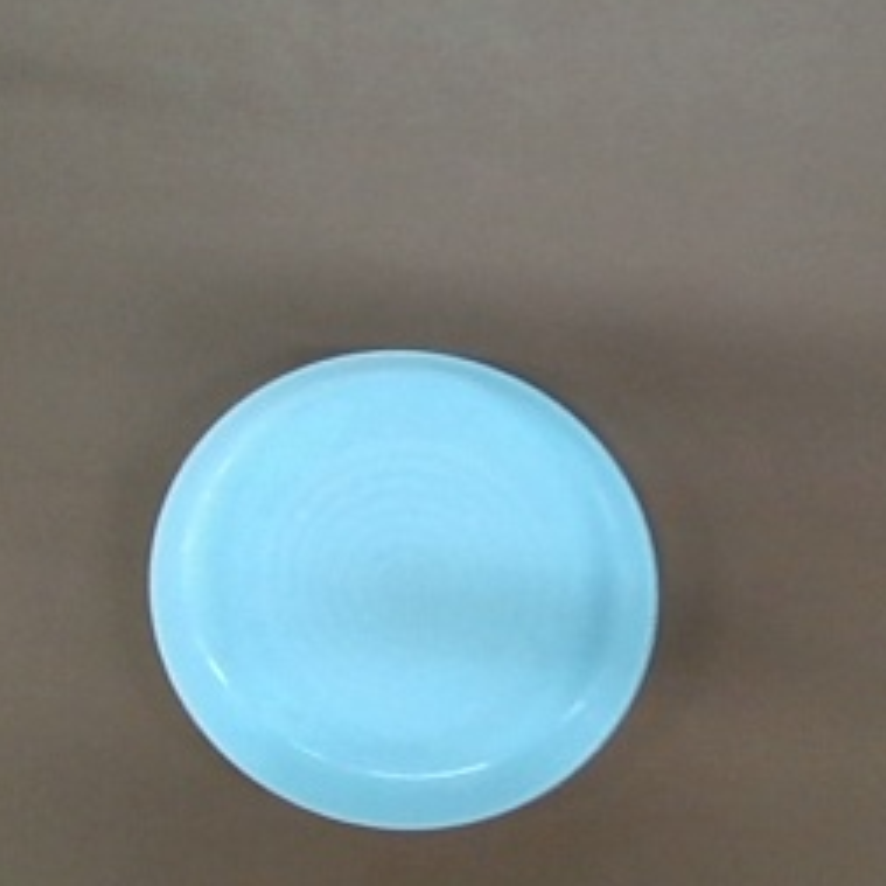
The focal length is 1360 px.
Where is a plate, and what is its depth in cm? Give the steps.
Pixel: (404, 565)
Edge pixels: (152, 590), (656, 590)
Size in the image = 656 - 152 = 504 px
True size ~ 18.5 cm
Depth = focal length * true size / size in the image = 1360 * 18.5 / 504 = 49.9 cm
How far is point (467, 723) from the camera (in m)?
0.519
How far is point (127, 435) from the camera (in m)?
0.499
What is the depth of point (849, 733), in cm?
53.0
